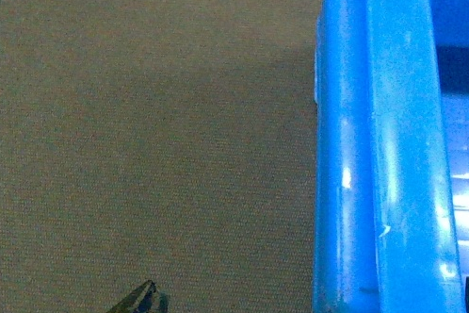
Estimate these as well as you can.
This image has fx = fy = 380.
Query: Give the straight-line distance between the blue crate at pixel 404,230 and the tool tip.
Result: 3.8 cm.
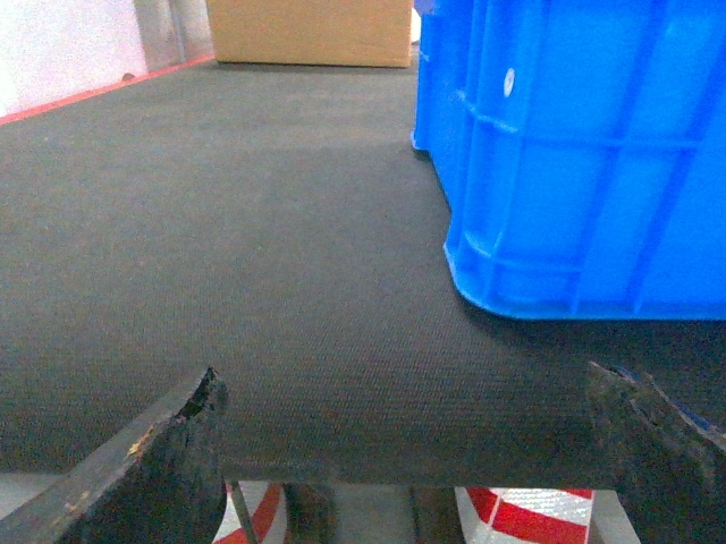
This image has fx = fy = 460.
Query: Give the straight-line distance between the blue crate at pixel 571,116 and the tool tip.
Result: 13.2 cm.
